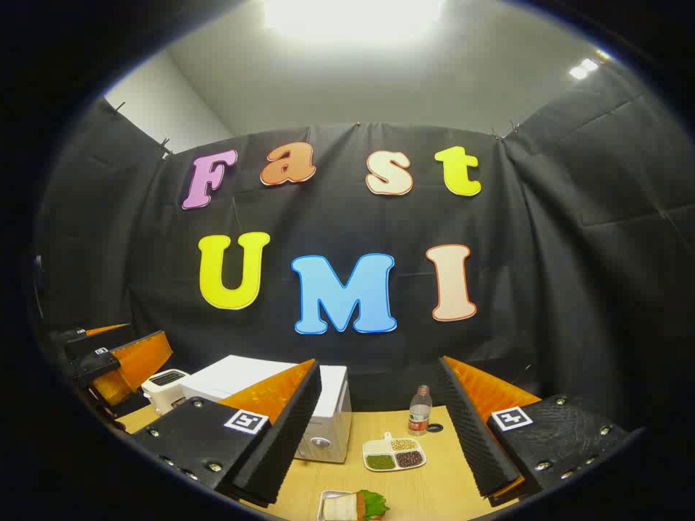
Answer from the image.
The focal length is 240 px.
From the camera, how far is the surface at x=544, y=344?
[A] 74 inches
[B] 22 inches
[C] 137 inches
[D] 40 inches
[B] 22 inches
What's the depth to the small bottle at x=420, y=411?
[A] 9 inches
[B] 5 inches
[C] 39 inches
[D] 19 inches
[D] 19 inches
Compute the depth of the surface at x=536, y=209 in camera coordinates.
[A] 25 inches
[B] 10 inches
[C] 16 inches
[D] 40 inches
[A] 25 inches
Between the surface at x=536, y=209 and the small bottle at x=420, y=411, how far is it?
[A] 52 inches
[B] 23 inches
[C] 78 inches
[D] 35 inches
[D] 35 inches
